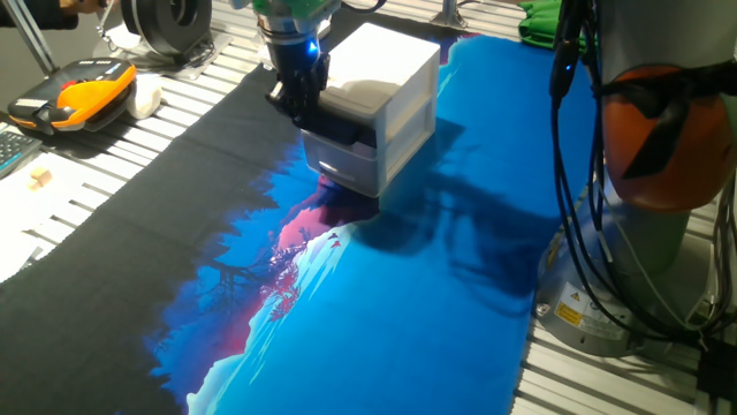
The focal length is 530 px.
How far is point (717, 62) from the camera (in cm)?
44.4
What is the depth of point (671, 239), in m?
0.640
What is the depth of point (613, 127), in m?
0.510
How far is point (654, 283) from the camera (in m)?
0.654
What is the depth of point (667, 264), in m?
0.642
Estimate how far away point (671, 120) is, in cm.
46.8
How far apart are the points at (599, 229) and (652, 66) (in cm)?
25.9
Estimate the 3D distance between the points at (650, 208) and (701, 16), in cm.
17.6
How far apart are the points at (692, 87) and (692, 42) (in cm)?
3.7
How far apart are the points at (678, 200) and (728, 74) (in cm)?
11.6
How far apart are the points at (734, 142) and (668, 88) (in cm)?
7.5
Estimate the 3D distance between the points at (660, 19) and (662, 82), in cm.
5.3
